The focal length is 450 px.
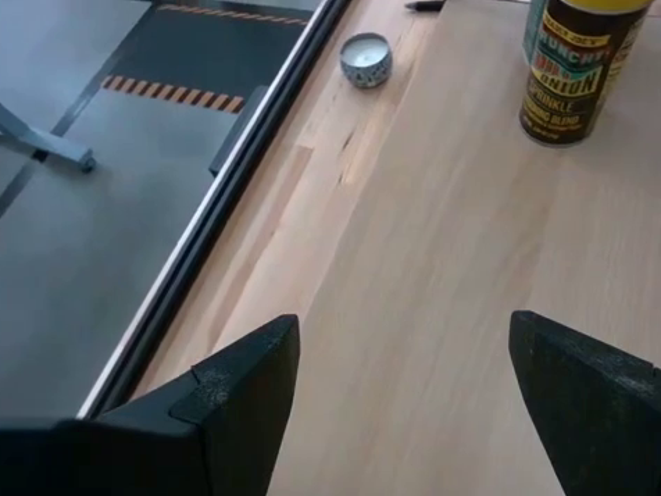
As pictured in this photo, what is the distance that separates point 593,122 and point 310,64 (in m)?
0.39

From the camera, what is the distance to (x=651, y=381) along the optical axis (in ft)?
0.21

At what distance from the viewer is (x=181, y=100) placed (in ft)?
5.92

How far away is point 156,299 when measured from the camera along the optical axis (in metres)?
0.45

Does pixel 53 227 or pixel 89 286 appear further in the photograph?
pixel 53 227

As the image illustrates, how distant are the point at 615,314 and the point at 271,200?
35.4 centimetres

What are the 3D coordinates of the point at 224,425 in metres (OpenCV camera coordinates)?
(-0.015, 0.025, 0.064)

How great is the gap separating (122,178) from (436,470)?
1.70 metres

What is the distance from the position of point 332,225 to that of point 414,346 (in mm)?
235

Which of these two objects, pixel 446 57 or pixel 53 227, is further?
pixel 53 227

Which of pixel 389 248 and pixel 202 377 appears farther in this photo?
pixel 389 248

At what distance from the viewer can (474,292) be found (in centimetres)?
25.5

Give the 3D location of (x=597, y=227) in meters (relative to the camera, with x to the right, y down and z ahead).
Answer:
(0.158, -0.012, 0.255)

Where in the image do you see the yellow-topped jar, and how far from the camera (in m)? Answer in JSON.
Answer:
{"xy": [576, 67], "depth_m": 0.231}

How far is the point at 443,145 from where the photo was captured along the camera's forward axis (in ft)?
1.00

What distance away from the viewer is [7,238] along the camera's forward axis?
5.457 ft

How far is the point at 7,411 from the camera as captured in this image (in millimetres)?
1359

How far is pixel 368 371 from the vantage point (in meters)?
0.25
